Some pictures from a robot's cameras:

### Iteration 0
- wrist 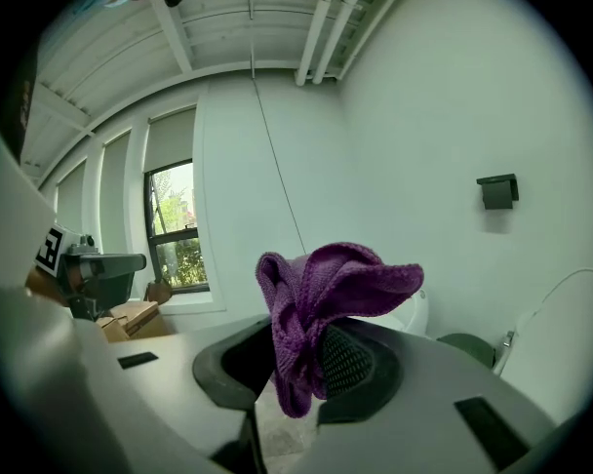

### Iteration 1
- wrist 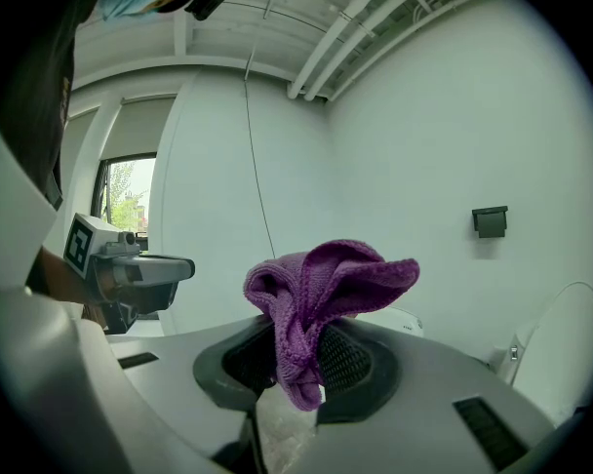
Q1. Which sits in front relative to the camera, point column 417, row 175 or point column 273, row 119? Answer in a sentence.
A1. Point column 417, row 175 is nearer.

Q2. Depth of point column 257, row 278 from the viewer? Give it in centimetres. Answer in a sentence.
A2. I'd say 9.7 centimetres.

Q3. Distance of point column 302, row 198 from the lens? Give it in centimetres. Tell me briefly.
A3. 122.6 centimetres from the camera.

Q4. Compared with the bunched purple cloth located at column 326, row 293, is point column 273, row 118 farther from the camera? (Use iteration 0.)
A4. yes

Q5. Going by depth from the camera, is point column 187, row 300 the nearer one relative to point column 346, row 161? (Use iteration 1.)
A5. yes

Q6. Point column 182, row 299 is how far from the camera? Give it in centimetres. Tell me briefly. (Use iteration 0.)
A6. 120.9 centimetres, roughly.

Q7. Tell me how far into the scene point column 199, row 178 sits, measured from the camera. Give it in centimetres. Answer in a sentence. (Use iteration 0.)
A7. Its depth is about 109.7 centimetres.

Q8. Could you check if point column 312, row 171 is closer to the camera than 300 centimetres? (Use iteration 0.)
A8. yes

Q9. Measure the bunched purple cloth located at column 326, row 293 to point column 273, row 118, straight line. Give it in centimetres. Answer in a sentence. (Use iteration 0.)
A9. They're about 163.6 centimetres apart.

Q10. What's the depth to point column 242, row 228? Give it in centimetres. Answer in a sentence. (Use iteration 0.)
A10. It's roughly 119.7 centimetres from the lens.

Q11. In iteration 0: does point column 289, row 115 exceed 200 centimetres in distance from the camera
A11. no

